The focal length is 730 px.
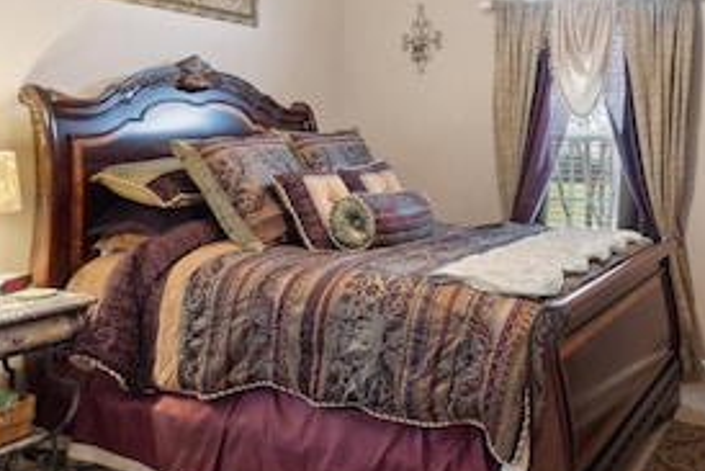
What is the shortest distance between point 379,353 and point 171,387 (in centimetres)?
91

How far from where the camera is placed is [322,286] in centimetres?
266

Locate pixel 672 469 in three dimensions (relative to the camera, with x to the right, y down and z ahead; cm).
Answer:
(129, 94, 282)

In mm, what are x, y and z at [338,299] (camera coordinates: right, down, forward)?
(-23, 208, 2593)

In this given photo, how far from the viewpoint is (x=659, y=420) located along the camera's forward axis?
3.18m

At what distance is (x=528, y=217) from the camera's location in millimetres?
4308

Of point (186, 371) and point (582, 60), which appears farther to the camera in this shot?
point (582, 60)

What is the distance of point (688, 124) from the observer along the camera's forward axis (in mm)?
3766

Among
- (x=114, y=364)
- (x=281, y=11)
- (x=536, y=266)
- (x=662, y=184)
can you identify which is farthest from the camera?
(x=281, y=11)

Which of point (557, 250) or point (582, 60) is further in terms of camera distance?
point (582, 60)

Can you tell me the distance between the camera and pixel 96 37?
3.71 metres

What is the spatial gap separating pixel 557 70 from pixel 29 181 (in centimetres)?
269

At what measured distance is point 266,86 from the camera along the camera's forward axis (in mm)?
4631

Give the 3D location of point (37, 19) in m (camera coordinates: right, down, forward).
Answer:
(-1.31, -0.96, 3.48)

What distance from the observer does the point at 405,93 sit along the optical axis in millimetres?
4880

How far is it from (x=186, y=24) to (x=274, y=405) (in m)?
2.28

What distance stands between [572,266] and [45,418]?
221 cm

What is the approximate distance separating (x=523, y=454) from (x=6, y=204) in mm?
2046

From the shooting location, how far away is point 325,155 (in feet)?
13.2

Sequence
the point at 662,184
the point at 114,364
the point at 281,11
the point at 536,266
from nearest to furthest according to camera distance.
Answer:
the point at 536,266 → the point at 114,364 → the point at 662,184 → the point at 281,11

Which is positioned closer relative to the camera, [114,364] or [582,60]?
[114,364]

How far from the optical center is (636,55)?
3.78 meters

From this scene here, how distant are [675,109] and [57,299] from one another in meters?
3.02
